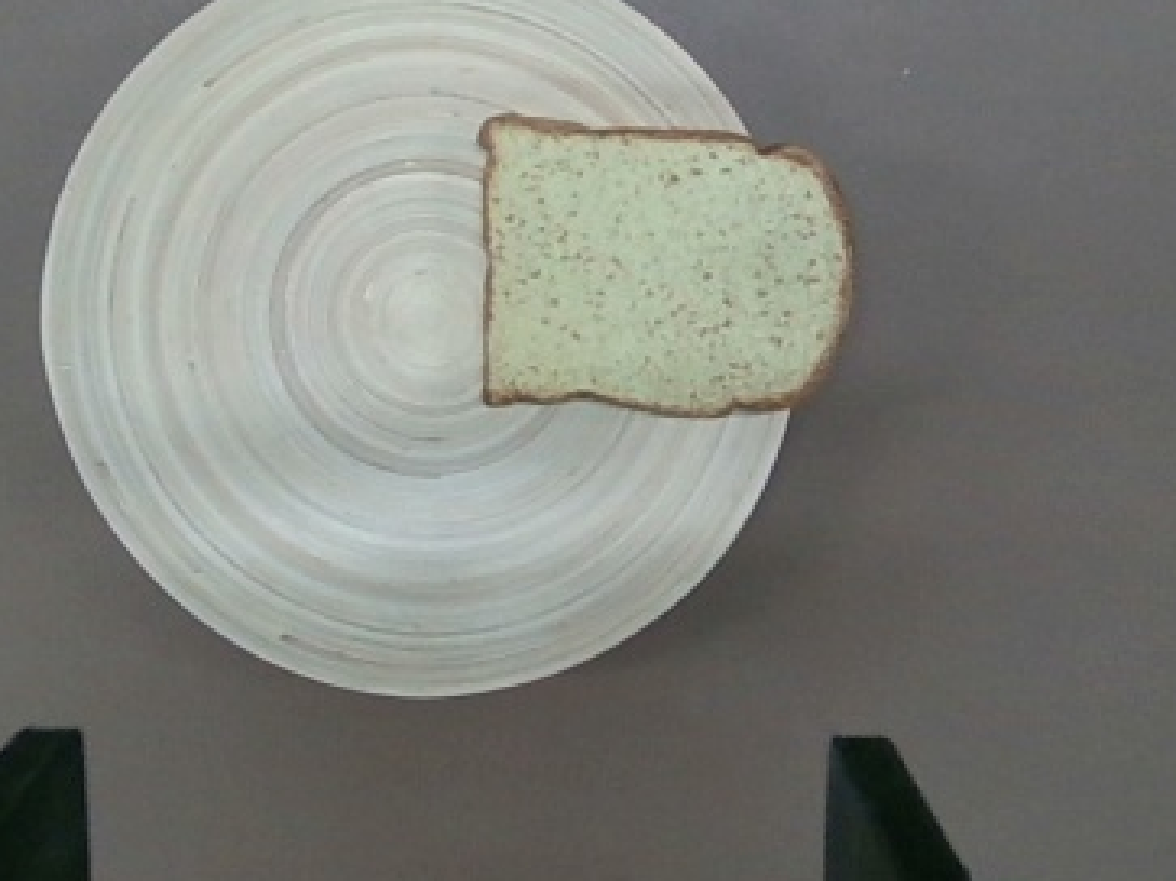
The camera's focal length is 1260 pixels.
Panning which way, right or left, would be a mistake if you want the plate near (260, 273) centred in the shot?
1: left
2: right

2

Is the plate near (260, 273) neither right of the centre nor in the exact middle of the photo?
1: yes
2: no

1

